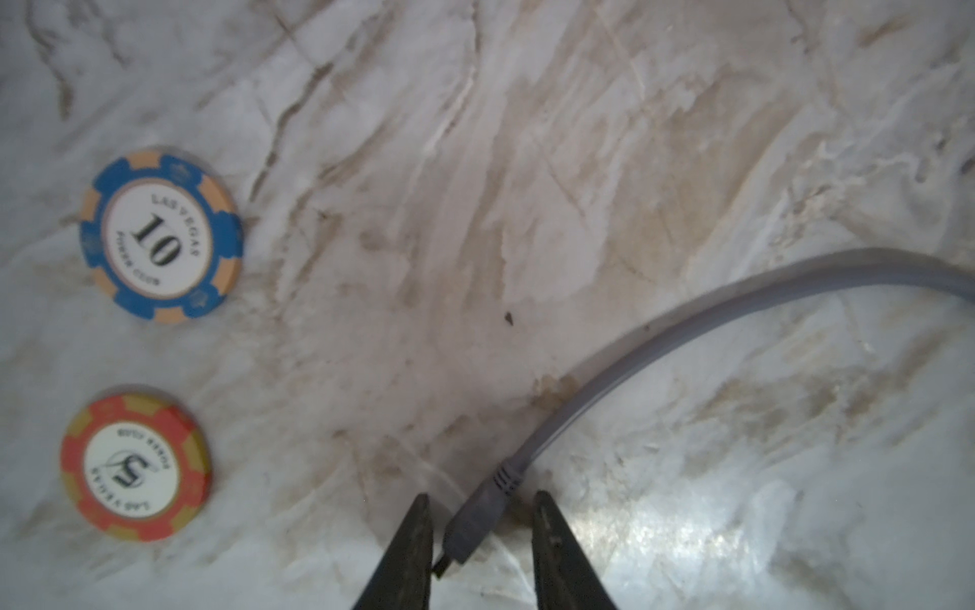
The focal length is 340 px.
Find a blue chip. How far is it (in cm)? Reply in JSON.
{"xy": [160, 221], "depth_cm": 8.8}
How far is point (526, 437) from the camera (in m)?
0.095
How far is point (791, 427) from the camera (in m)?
0.095
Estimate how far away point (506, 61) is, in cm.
8.5
